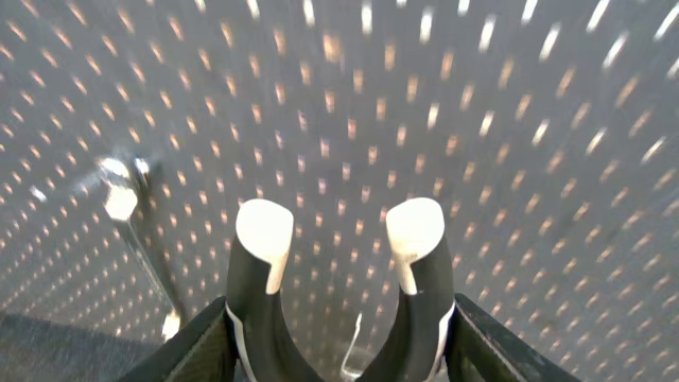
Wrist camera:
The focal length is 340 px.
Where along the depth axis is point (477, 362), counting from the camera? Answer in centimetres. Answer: 7.1 centimetres.
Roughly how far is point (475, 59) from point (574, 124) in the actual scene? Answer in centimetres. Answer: Straight line: 5.8 centimetres.
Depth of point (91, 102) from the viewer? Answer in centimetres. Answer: Depth: 19.6 centimetres.
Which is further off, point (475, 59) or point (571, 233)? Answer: Point (571, 233), it's more distant.
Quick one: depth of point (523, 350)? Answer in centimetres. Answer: That's 6.7 centimetres.
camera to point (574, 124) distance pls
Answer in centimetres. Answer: Approximately 16.1 centimetres.
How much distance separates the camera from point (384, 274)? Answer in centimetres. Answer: 23.4 centimetres, roughly.
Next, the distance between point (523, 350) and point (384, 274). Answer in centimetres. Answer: Straight line: 17.0 centimetres.
